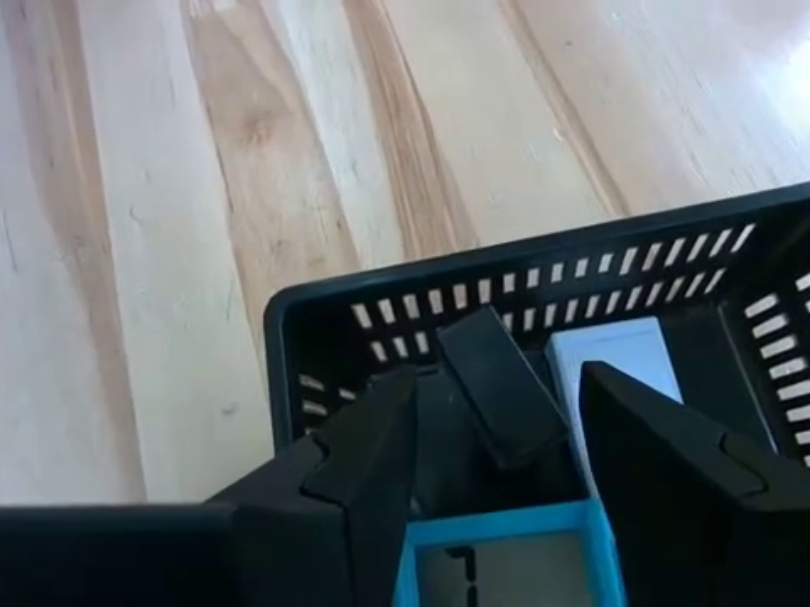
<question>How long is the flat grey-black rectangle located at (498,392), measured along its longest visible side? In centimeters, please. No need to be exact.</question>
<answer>3 centimeters</answer>
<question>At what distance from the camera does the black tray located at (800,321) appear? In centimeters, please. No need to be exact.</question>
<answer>16 centimeters</answer>
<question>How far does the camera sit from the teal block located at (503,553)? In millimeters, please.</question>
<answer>148 millimeters</answer>
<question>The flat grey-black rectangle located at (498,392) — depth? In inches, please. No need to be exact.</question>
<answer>5 inches</answer>
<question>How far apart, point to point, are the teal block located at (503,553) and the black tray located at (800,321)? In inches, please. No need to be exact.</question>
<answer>4 inches</answer>
